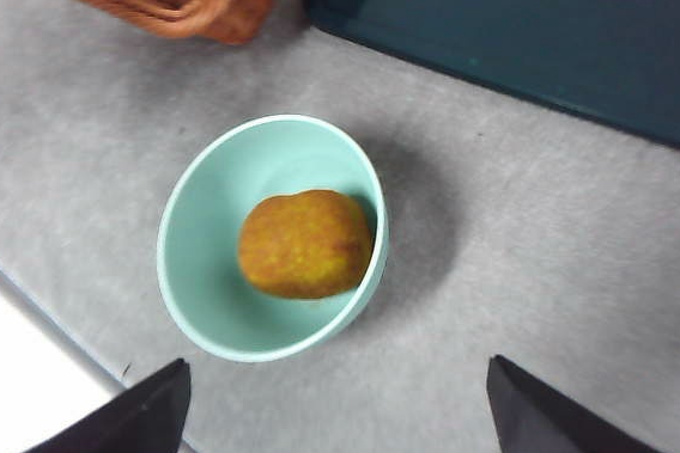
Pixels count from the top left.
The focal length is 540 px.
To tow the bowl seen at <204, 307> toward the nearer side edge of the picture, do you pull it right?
no
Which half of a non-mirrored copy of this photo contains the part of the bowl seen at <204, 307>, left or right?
left
